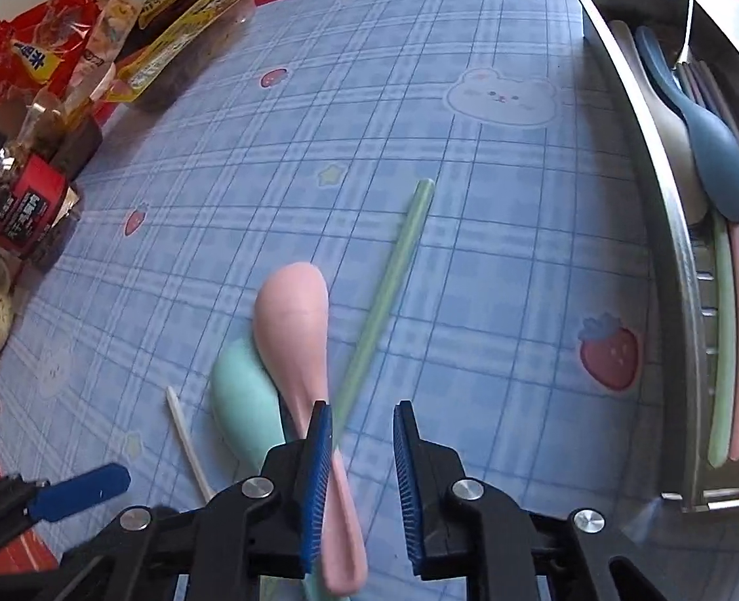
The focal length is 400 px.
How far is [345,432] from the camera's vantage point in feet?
0.512

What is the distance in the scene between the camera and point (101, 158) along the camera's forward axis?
36.9 centimetres

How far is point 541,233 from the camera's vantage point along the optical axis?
161mm

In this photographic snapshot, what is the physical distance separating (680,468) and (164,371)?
24.0 centimetres

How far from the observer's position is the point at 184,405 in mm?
190

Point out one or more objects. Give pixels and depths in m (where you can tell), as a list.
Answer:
- dark blue spoon (711, 155)
- mint spoon (248, 404): 0.156 m
- pink spoon (301, 345): 0.161 m
- green chopstick (386, 286): 0.175 m
- steel tray (684, 279): 0.095 m

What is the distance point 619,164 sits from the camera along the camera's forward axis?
6.28 inches

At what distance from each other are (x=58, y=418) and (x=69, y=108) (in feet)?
1.790

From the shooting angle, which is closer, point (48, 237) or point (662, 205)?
point (662, 205)

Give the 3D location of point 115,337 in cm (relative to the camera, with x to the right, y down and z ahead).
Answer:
(-17.0, 2.4, 23.2)

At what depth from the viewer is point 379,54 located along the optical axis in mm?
254

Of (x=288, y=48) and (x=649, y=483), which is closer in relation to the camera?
(x=649, y=483)

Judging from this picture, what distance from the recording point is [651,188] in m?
0.131

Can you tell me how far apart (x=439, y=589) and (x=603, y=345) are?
11.0cm

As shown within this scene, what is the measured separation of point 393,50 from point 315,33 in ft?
0.343

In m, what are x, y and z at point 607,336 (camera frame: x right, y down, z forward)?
(0.091, 0.013, 0.135)

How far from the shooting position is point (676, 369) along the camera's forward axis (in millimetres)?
107

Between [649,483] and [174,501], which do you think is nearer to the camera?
[649,483]
